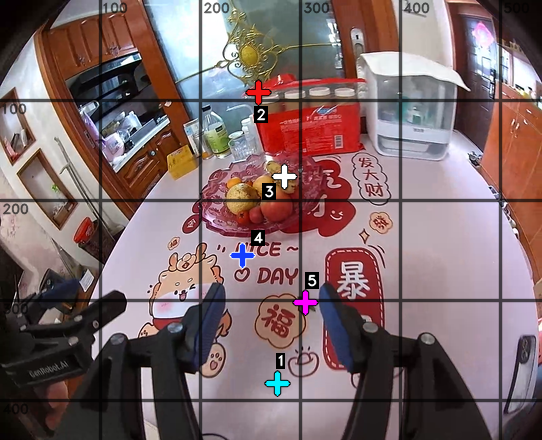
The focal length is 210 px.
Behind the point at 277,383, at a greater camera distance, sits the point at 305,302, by 7.2 cm.
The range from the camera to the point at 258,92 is 43.6 cm.
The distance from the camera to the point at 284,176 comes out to 38.3 cm.
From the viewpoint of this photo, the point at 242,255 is 39.0 cm away.
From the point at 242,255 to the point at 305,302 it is 15.2 cm.
